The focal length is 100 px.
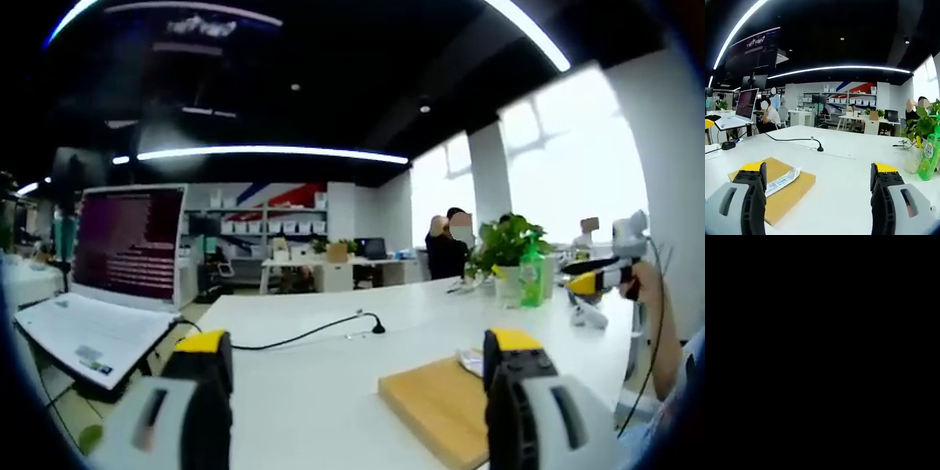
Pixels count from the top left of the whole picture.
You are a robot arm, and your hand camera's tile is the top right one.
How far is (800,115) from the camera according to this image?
3561 millimetres

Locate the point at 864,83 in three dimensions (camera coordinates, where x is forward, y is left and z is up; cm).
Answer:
(470.5, -211.4, 170.7)

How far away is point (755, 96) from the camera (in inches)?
23.39

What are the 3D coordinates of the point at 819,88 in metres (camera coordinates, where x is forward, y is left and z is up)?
(5.205, 0.135, 1.482)

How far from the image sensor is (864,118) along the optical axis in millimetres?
2776

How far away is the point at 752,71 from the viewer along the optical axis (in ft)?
1.86

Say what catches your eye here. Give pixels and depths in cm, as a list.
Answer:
- small tan wooden board [789,192]: 20.0 cm
- soft white toothpaste tube [781,180]: 23.0 cm

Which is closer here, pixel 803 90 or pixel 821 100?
pixel 821 100

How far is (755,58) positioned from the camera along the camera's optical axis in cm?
53.4

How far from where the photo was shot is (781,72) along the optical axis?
4.30 m

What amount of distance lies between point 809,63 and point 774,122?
2.98 m

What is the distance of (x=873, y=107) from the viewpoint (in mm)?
4536

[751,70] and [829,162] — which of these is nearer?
[829,162]

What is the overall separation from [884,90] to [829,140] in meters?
4.88

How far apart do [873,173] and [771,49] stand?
2.569 ft

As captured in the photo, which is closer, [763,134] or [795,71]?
[763,134]

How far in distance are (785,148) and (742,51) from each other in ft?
2.72

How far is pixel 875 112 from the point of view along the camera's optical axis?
2.62 metres
